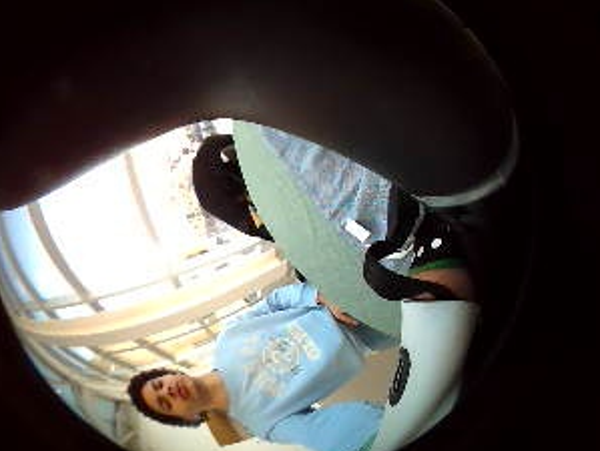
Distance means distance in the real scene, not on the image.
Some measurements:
Question: How long would a straight line from point column 310, row 301 to point column 308, row 271 be? No need to be exact. Reply in plain English.
Answer: About 0.18 m.

Question: I'd like to know which is nearer the camera: point column 267, row 169 or point column 271, row 231. Reply in plain English.
Answer: Point column 267, row 169.

Question: Judging by depth only, is point column 231, row 181 nearer to the viewer than point column 265, row 209?
Answer: No.

Question: Where along the depth axis is point column 267, row 255, counting from the camera? No need to be exact. Reply in plain English.
Answer: I'd estimate 1.84 m.

Question: What depth does the camera see point column 308, row 271 at? No need to be exact. Reply in plain English.
Answer: Maybe 0.38 m.

Question: Measure point column 271, row 231 to point column 231, row 181, straight line. No need to be exact. Reply in plain English.
Answer: Around 0.43 m.

Question: From the viewpoint of this shot, is point column 310, row 301 under 1 m away?
Answer: Yes.

